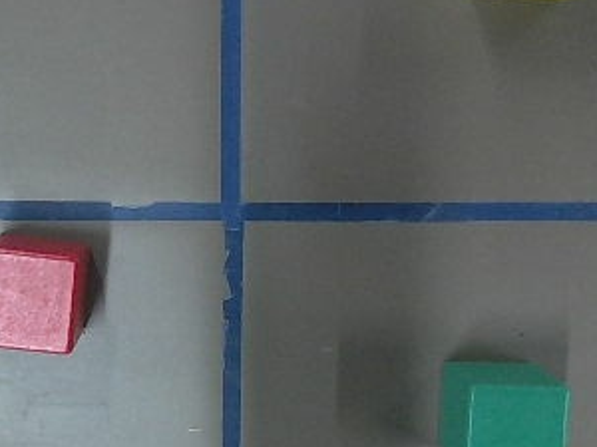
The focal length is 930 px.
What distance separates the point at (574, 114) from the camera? 495 millimetres.
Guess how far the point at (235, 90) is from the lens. 473 millimetres.
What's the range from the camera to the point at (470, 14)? 481 millimetres.
